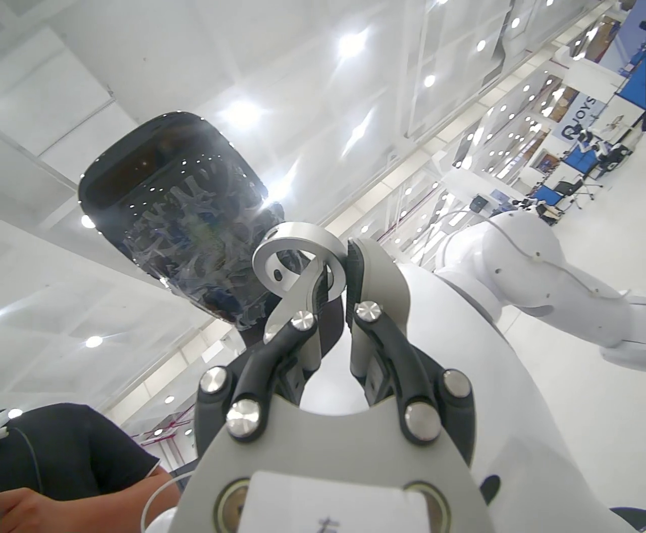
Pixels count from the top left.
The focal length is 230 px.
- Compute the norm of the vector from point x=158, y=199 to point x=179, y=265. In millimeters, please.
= 64
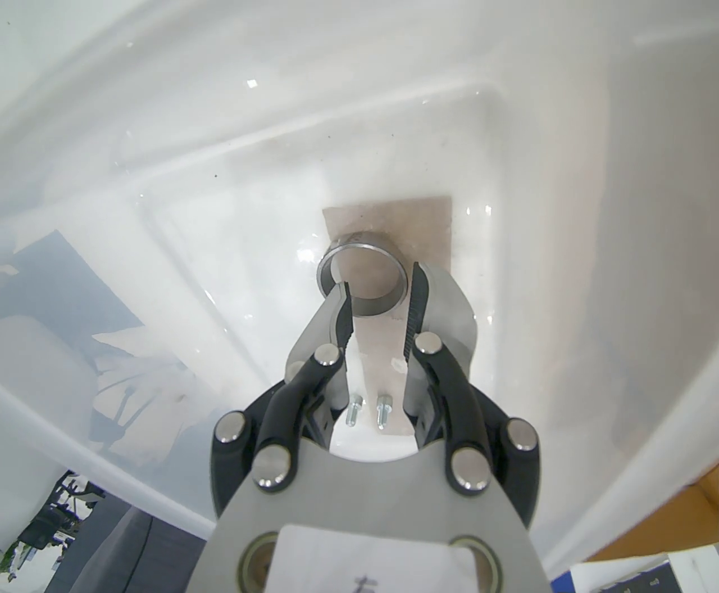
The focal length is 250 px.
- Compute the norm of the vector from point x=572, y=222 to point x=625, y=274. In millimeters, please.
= 49
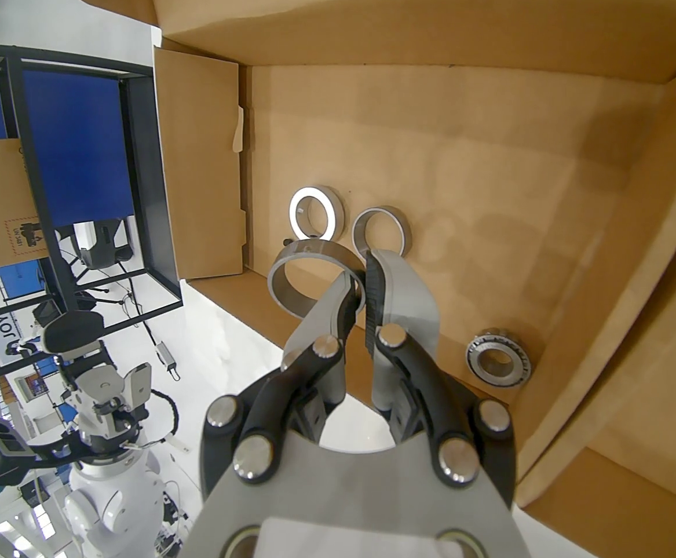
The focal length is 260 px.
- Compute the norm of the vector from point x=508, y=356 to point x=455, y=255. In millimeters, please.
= 75
